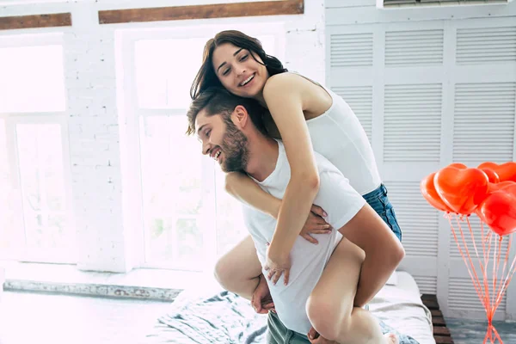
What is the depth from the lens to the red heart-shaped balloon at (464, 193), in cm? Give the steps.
Edges: (434, 184), (488, 184)
Real size parallel to the image plane ≈ 26.4 cm
Size in the image = 488 - 434 = 54 px
Focal length ≈ 460 px
Depth = focal length · real size / size in the image = 460 · 26.4 / 54 = 224.9 cm
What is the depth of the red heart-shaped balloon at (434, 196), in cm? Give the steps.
Edges: (430, 173), (448, 213)
Real size parallel to the image plane ≈ 22.7 cm
Size in the image = √((448 - 430)² + (213 - 173)²) = 44 px
Depth = focal length · real size / size in the image = 460 · 22.7 / 44 = 237.3 cm
